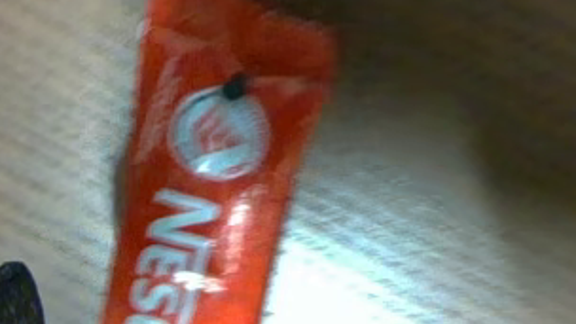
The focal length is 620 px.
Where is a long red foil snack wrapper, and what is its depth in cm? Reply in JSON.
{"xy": [235, 59], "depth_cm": 9.5}
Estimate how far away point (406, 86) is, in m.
0.100
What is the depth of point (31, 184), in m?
0.113
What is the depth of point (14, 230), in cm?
11.6
